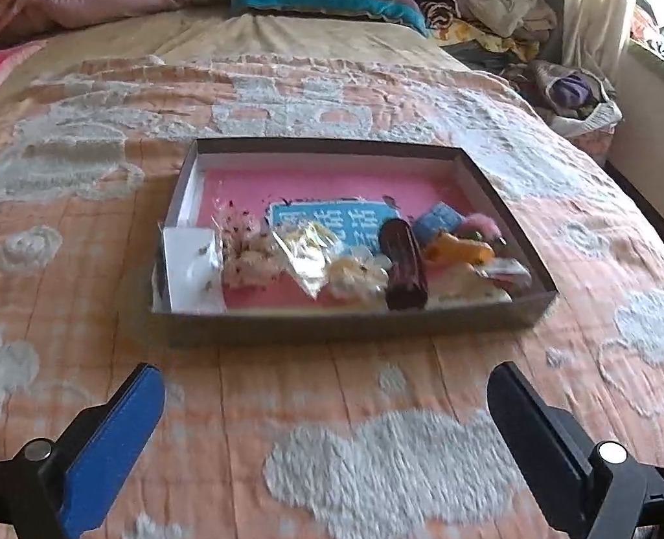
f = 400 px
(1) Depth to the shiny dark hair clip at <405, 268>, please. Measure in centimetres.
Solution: 29.8 centimeters
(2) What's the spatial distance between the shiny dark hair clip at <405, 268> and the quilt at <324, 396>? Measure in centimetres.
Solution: 11.5 centimeters
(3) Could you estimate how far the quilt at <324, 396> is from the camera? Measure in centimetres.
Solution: 24.5 centimeters
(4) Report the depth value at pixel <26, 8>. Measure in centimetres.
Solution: 70.7 centimeters
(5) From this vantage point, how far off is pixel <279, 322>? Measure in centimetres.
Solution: 24.4 centimeters
